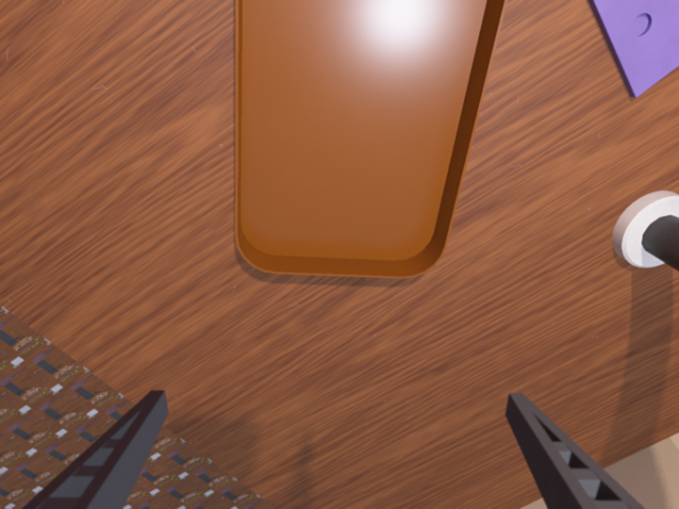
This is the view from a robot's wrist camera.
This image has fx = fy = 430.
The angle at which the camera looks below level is 62°.
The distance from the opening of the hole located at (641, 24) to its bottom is 0.5 cm.
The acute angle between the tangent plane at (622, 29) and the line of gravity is 90°.
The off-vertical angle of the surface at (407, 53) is 90°.
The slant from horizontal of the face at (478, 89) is 89°.
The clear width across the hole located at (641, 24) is 1.9 cm.
